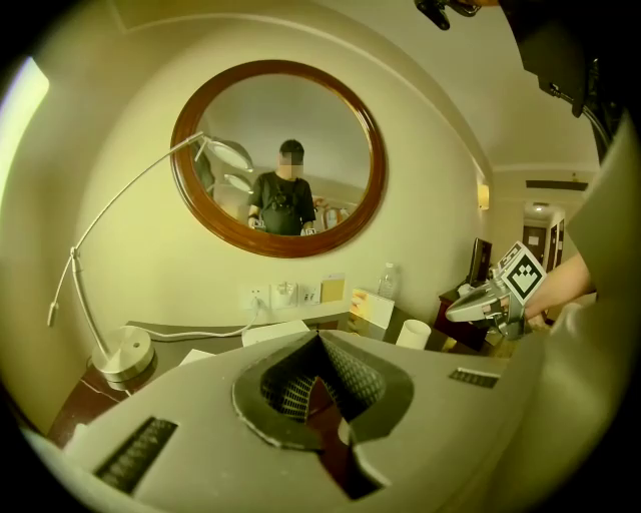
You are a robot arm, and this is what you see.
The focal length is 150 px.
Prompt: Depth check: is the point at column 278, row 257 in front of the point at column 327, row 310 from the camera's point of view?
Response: Yep

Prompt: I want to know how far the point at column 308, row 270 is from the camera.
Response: 0.538 m

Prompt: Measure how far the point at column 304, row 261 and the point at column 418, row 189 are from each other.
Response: 0.758 m

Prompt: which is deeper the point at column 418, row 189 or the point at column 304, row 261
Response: The point at column 418, row 189

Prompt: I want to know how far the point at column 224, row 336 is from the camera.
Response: 0.387 m

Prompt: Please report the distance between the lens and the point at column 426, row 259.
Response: 0.835 m

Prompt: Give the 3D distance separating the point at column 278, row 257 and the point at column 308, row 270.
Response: 0.126 m

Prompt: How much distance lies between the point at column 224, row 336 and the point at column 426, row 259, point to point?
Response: 1.097 m

